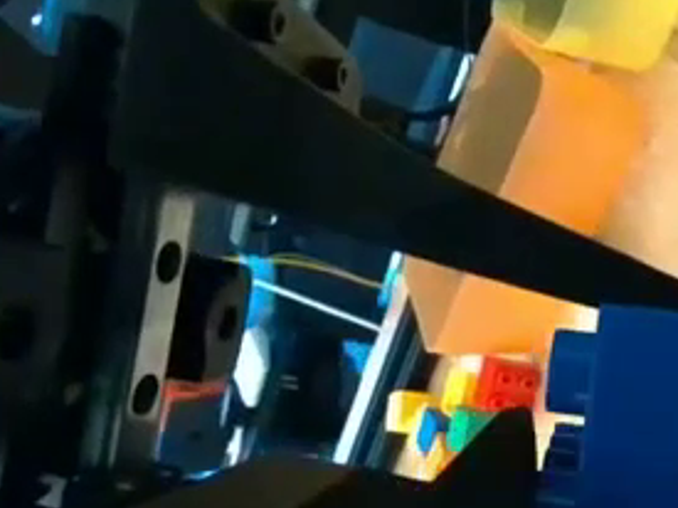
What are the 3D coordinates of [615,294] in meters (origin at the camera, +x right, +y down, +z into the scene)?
(0.035, 0.005, 0.098)

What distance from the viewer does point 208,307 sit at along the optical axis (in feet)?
0.498

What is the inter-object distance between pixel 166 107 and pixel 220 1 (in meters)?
0.017

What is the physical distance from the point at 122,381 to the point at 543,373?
15.04 inches

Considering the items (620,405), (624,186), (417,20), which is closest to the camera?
(620,405)

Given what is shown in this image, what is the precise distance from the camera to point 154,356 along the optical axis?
133 millimetres

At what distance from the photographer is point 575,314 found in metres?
0.452

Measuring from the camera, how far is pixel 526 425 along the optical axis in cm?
9.7

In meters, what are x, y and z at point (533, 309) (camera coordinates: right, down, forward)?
(0.118, 0.033, 0.473)

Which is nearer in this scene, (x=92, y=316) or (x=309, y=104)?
(x=309, y=104)

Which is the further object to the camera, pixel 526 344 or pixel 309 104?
pixel 526 344

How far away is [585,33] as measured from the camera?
41.4cm

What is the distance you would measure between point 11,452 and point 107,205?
0.037 meters

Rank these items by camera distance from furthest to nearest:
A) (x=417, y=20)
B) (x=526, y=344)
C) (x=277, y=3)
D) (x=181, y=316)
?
(x=417, y=20)
(x=526, y=344)
(x=181, y=316)
(x=277, y=3)

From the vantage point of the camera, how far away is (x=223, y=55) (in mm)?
109

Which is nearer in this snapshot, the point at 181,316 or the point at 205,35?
the point at 205,35

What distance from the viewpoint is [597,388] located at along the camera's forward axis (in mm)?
77

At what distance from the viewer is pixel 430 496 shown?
76 millimetres

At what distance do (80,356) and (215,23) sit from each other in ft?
0.177

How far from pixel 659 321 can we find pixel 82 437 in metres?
0.092

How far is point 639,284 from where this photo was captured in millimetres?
98

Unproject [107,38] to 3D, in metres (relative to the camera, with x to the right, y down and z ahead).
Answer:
(-0.031, -0.030, 0.123)

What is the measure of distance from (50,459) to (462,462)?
7.0cm
